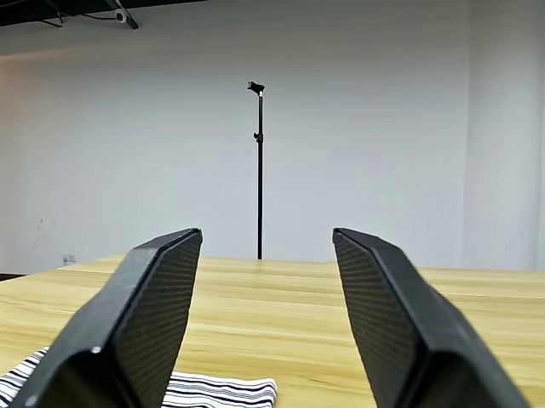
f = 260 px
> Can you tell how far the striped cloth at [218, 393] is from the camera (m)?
0.268 m
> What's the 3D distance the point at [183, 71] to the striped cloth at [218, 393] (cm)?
210.6 cm
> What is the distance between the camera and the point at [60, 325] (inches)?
16.5 in
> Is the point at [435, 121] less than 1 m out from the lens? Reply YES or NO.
NO
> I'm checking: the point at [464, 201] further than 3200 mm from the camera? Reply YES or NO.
NO
